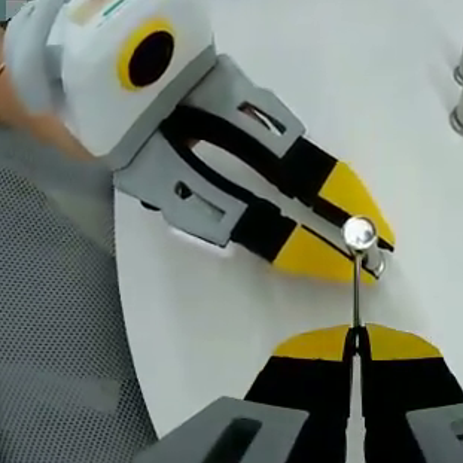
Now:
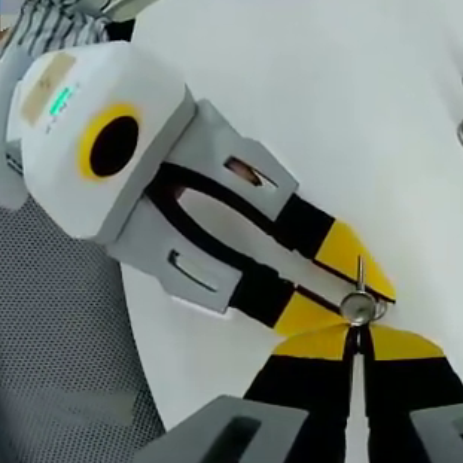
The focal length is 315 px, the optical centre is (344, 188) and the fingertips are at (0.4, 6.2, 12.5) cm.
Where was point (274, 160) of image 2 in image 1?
[285, 107]
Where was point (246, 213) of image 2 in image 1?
[252, 157]
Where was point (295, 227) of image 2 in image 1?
[299, 168]
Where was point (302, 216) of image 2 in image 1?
[307, 157]
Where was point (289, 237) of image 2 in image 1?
[292, 180]
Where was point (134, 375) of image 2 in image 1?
[118, 351]
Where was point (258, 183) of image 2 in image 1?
[267, 127]
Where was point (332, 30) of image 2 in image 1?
[333, 30]
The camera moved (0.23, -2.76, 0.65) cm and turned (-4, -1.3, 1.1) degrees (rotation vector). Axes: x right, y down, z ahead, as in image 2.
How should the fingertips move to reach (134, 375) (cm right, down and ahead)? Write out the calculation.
In image 1: (118, 351)
Lens distortion: too large to triangulate
Depth ≈ 19.2 cm
Right of the camera ≈ -18.4 cm
Down from the camera ≈ 16.4 cm
Offset = (right, down, depth) - fingertips = (-18.4, 16.4, 19.2) - (0.4, 6.2, 12.5) = (-18.8, 10.2, 6.7) cm
Between the fingers? no
